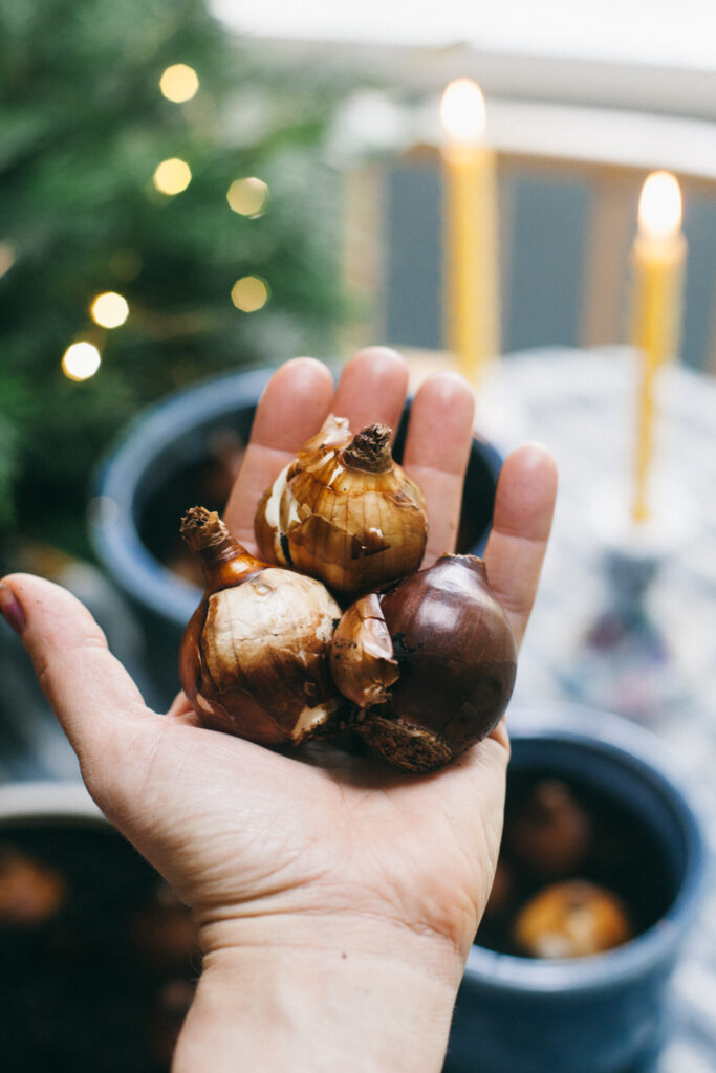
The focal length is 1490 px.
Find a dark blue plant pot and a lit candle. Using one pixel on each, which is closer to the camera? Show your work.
Dark blue plant pot: at (168, 494), depth ≈ 79.3 cm
Lit candle: at (654, 310), depth ≈ 72.1 cm
Depths: 72.1 < 79.3
Answer: lit candle
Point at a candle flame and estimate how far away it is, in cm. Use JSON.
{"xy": [660, 205], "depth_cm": 72.2}
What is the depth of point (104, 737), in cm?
59.9
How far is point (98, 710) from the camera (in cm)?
60.6
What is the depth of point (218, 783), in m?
0.586
